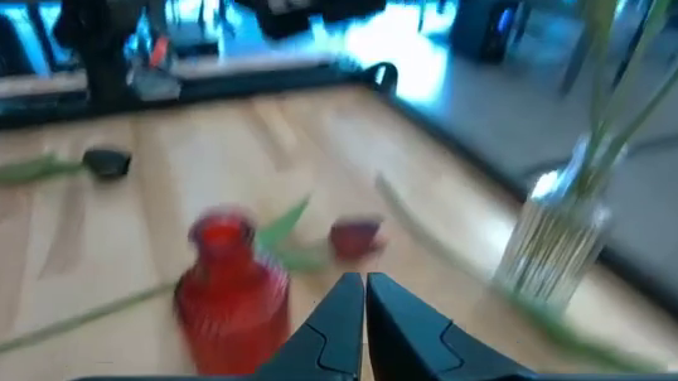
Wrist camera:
If the camera had to face away from the red vase, which way would it rotate, left or right? Answer: right
Sliding the red vase straight sideways out of the frame, which way is the longer trip, right or left? Answer: right
